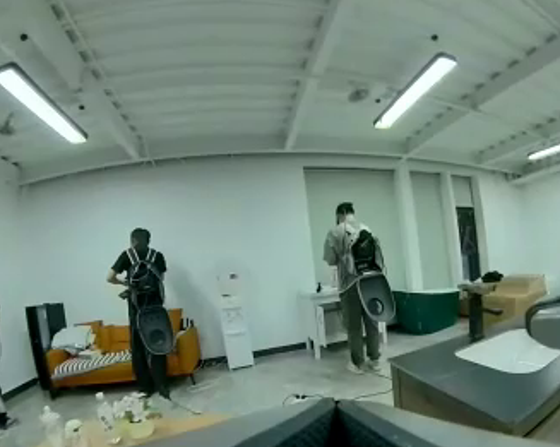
Query: At what distance from the camera does the orange sofa at [108, 343] appear?
Result: 2.71 meters.
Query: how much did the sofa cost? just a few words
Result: can't tell from the photo
Query: How far back is the surface at [463, 218] relative to the surface at [225, 146], as seen by the camera?
Result: Around 0.63 meters, I think.
Query: Guess how far the surface at [319, 141] is from the lens.
Result: Around 3.50 meters.
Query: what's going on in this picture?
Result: two people wearing backpack-style gear stand facing away from the camera in a white-walled room with a sofa, a water dispenser and a counter with a sink.
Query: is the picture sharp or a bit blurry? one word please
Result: blurry
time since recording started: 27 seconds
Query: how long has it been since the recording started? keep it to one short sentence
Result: it's been 27 seconds since the recording started.
